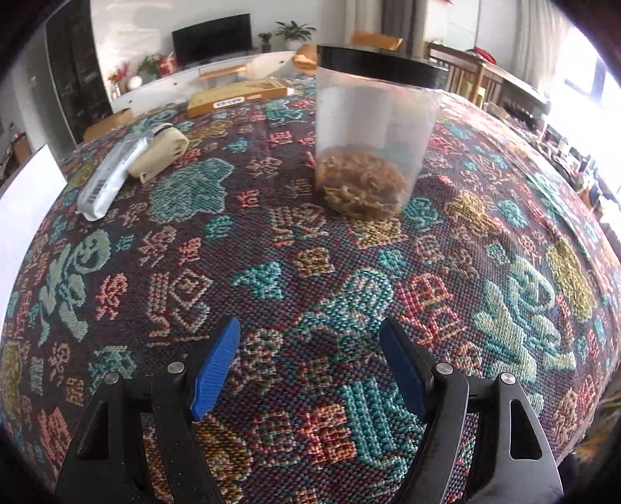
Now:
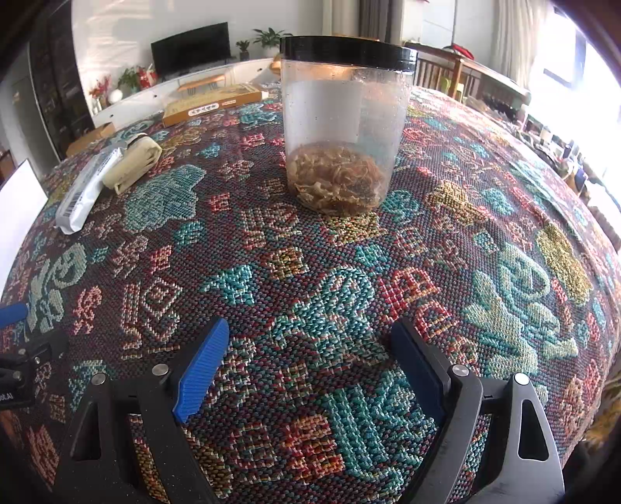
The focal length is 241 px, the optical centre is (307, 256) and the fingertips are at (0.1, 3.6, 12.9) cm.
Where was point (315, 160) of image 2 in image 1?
[342, 164]
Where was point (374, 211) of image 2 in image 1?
[396, 217]
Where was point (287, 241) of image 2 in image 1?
[314, 241]
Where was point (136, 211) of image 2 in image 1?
[163, 201]
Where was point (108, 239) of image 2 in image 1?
[133, 227]
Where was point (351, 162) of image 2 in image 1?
[376, 168]
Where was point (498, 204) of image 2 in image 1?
[512, 217]
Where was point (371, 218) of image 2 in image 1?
[393, 224]
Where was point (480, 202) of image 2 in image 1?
[495, 214]
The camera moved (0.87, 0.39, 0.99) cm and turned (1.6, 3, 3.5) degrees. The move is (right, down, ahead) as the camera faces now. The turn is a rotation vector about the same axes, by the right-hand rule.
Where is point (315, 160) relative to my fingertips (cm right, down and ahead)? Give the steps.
Match in image 1: (342, 164)
Lens distortion: too large to triangulate
Depth: about 14.5 cm
Right of the camera: about 0.5 cm
Down from the camera: about -6.2 cm
Offset = (right, down, depth) - fingertips = (0.5, -6.2, 14.5) - (0.1, 3.6, 12.9) = (0.4, -9.8, 1.6) cm
If I closed now, would that point be between the fingertips? no
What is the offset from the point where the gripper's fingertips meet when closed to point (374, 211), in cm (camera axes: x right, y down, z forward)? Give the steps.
Match in image 1: (396, 217)
Lens distortion: small
With the camera's turn undone = (396, 217) rotated by (-1.6, -3, -3.5) degrees = (379, 220)
Shift in y = 220 - 211 = 9 px, too small to triangulate
Depth: about 17.3 cm
Right of the camera: about 5.1 cm
Down from the camera: about -3.4 cm
Offset = (right, down, depth) - fingertips = (5.1, -3.4, 17.3) - (0.1, 3.6, 12.9) = (5.0, -7.0, 4.4) cm
If I closed now, would that point be between the fingertips? no
